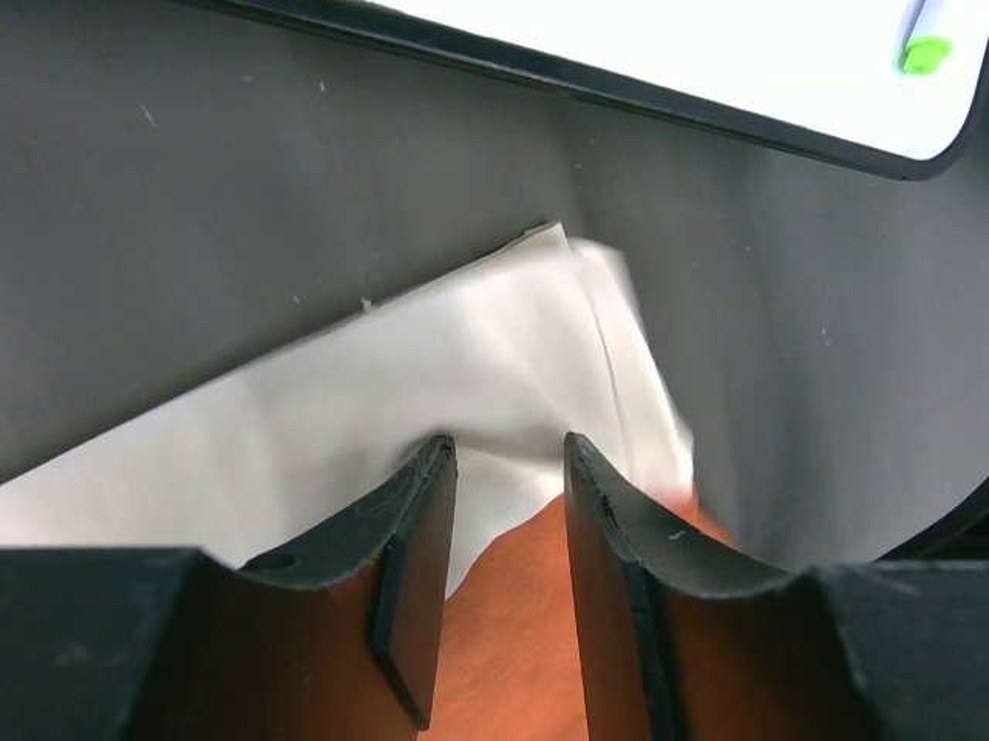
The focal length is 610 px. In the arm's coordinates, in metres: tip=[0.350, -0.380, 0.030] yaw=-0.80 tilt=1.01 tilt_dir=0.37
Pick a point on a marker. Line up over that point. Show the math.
Marker: pixel (929, 45)
Going straight down, the gripper lands at: (484, 445)
Error right in the image: about 0.093 m
Error up in the image: about 0.101 m
Image right, in the arm's axes = (cos(yaw), sin(yaw)) = (cos(-0.80), sin(-0.80)) = (0.697, -0.717)
Image up, in the arm's axes = (-sin(yaw), cos(yaw)) = (0.717, 0.697)
Move = error right * image right + error up * image up = 0.093 * (0.697, -0.717) + 0.101 * (0.717, 0.697) = (0.137, 0.004) m
Goal = tip + move = (0.350, -0.380) + (0.137, 0.004) = (0.487, -0.376) m
Distance to move = sqrt(0.137^2 + 0.004^2) = 0.137 m
Lined up before moving (within 0.02 m)? 0.137 >= 0.02, so no
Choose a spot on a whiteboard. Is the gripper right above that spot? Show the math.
Whiteboard: pixel (812, 65)
Going straight down, the gripper lands at: (484, 445)
Error right in the image: about 0.055 m
Error up in the image: about 0.089 m
Image right, in the arm's axes = (cos(yaw), sin(yaw)) = (cos(-0.80), sin(-0.80)) = (0.697, -0.717)
Image up, in the arm's axes = (-sin(yaw), cos(yaw)) = (0.717, 0.697)
Move = error right * image right + error up * image up = 0.055 * (0.697, -0.717) + 0.089 * (0.717, 0.697) = (0.102, 0.023) m
Goal = tip + move = (0.350, -0.380) + (0.102, 0.023) = (0.452, -0.357) m
Distance to move = sqrt(0.102^2 + 0.023^2) = 0.105 m
Lined up (within 0.02 m)? 0.105 >= 0.02, so no
